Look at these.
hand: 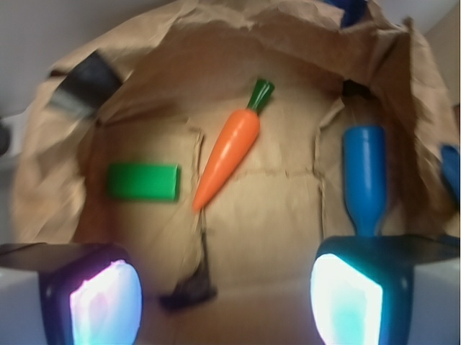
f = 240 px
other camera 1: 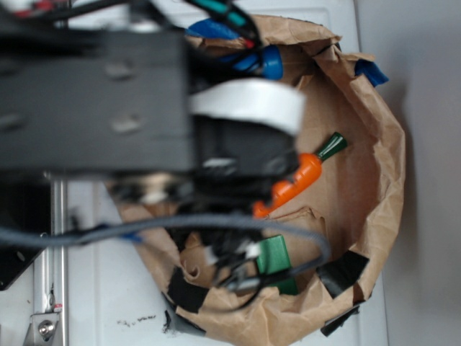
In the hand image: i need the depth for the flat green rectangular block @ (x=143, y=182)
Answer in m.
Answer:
~0.208 m
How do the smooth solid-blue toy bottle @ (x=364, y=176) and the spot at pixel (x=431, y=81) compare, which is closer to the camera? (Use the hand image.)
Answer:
The spot at pixel (x=431, y=81)
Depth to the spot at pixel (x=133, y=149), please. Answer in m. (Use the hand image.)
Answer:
~0.216 m
